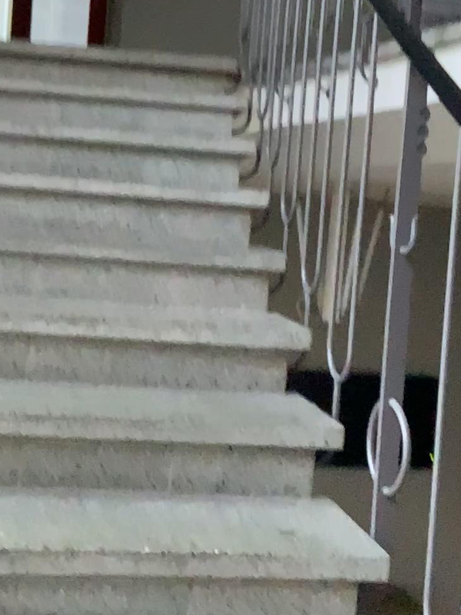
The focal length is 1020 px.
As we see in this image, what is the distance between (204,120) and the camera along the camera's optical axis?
3.49m

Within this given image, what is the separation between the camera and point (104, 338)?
2344 mm

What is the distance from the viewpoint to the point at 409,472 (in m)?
1.94

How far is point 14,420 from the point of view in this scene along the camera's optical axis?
2010 mm

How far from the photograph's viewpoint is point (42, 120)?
132 inches

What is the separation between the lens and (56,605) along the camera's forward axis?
1759mm

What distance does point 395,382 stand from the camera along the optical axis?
6.33 feet

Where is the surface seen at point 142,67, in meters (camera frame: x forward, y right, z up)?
(3.79, -0.33, 0.90)

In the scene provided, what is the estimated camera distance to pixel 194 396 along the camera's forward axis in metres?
2.23

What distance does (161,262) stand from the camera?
2.65 metres

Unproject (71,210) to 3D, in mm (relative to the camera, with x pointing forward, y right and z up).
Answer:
(2824, -447, 271)

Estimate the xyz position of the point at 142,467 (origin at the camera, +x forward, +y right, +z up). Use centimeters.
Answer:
(207, -18, -32)
